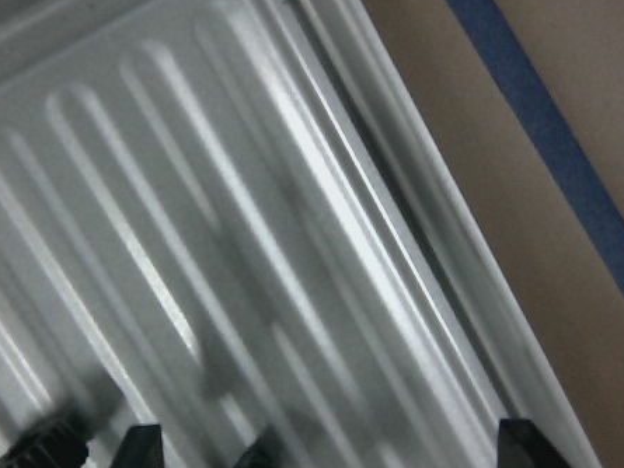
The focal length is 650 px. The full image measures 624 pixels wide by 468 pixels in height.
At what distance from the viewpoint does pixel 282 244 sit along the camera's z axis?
162mm

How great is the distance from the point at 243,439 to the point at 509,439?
0.216ft

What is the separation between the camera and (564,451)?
0.574 ft

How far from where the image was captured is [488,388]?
172 mm

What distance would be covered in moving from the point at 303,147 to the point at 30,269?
7.3 centimetres

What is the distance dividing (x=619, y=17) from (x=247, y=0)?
0.092 meters

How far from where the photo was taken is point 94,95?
0.498 feet

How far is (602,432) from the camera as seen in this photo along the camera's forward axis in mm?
179

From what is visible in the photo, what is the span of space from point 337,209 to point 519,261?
0.162 ft

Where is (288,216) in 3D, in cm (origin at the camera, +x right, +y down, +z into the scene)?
(-0.6, -0.4, 16.1)

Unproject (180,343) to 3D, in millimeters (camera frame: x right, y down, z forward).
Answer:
(-33, 28, 163)

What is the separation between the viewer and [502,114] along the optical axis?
0.535 ft

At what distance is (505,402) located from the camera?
17.3 centimetres

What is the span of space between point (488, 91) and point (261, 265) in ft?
0.234

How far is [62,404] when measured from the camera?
16.3 centimetres

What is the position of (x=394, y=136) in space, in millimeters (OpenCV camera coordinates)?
(20, -24, 157)

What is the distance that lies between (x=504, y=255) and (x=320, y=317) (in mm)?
50

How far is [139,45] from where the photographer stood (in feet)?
0.495
